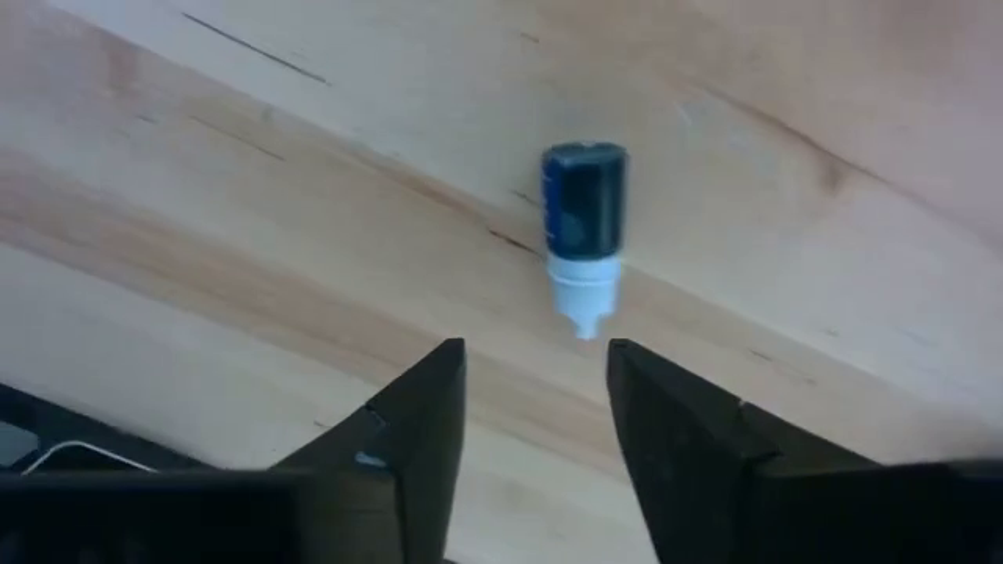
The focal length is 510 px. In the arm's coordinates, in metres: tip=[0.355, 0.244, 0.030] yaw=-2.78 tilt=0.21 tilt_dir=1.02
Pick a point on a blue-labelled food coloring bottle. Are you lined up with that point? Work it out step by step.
Blue-labelled food coloring bottle: at (583, 227)
Going straight down, the gripper lands at: (557, 308)
Gap right in the picture ≈ 0.005 m
Gap up in the picture ≈ 0.024 m
Picture right, in the arm's axes = (cos(yaw), sin(yaw)) = (cos(-2.78), sin(-2.78)) = (-0.935, -0.354)
Picture up, in the arm's axes = (-sin(yaw), cos(yaw)) = (0.354, -0.935)
Move = gap right × picture right + gap up × picture up = 0.005 × (-0.935, -0.354) + 0.024 × (0.354, -0.935) = (0.004, -0.024) m
Goal = tip + move = (0.355, 0.244) + (0.004, -0.024) = (0.359, 0.220) m
Length of the move = √(0.004² + (-0.024)²) = 0.024 m
Lined up (within 0.02 m)? 0.024 ≥ 0.02, so no
